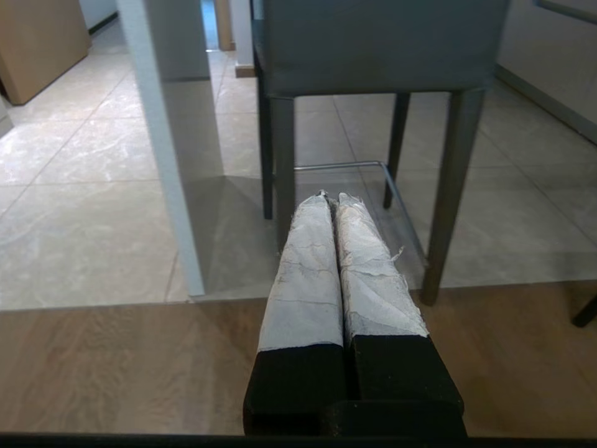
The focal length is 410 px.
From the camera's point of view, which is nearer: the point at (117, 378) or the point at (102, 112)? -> point at (117, 378)
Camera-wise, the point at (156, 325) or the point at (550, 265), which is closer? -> point at (156, 325)
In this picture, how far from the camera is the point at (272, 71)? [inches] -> 25.7
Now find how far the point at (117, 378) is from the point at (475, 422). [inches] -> 29.9
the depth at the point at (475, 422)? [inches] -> 31.4
